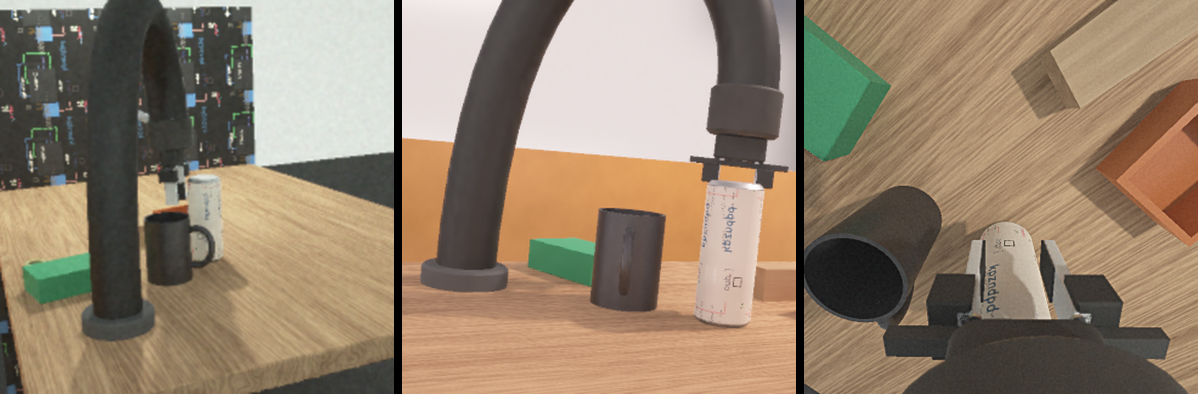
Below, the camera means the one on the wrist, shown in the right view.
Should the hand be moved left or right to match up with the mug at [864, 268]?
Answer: Left
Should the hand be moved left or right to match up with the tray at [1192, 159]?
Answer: Right
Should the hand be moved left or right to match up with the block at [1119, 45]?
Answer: Right
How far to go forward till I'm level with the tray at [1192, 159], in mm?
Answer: 84 mm
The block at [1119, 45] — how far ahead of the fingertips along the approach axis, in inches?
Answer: 1.9 in
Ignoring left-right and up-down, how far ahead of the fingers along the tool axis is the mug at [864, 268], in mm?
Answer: 46 mm
